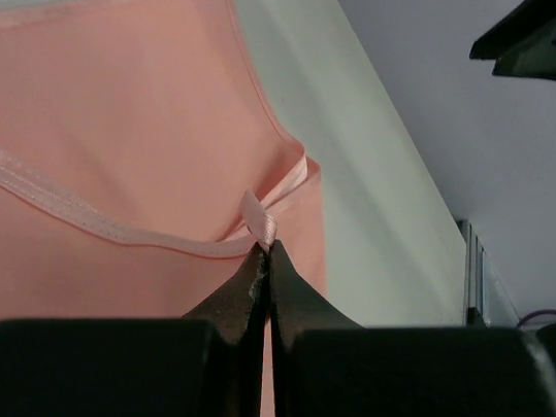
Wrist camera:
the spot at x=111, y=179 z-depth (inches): 8.3
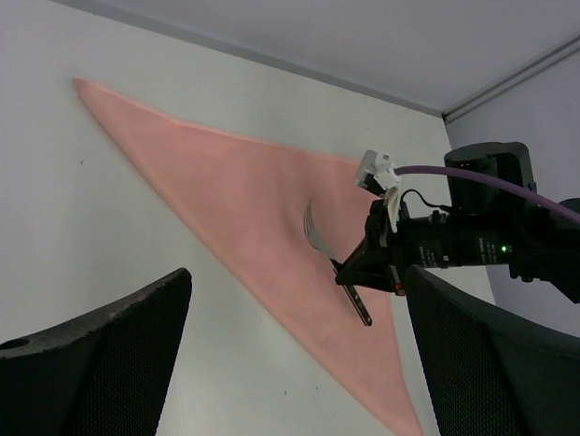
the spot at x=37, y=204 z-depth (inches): 14.4
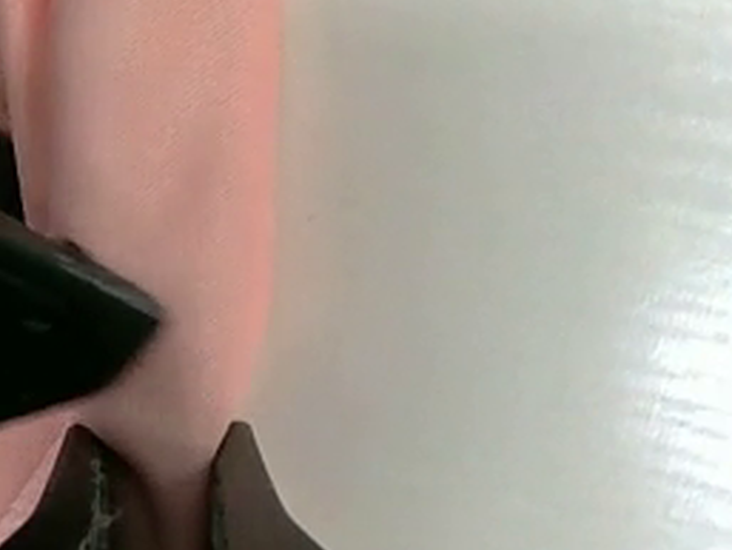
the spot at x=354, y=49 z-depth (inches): 5.7
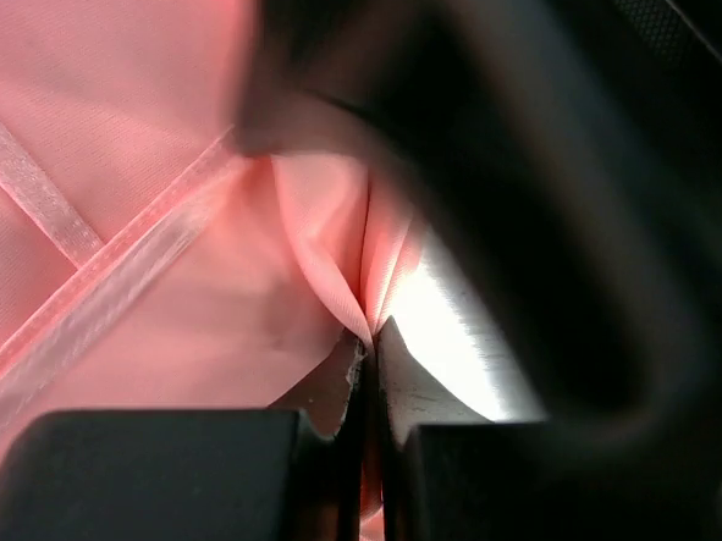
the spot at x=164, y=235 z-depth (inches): 4.5
